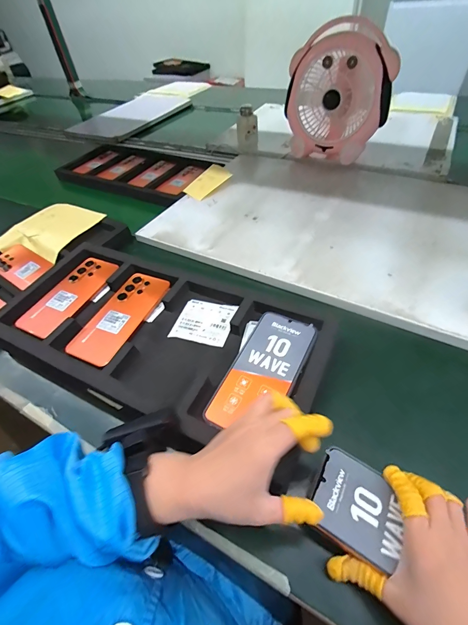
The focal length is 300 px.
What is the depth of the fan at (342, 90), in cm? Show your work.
Edges: (344, 15), (344, 164)
Physical size ≈ 37.4 cm
Size in pixels = 164 - 15 = 149 px
Distance = focal length · physical size / size in pixels = 300 · 37.4 / 149 = 75.3 cm
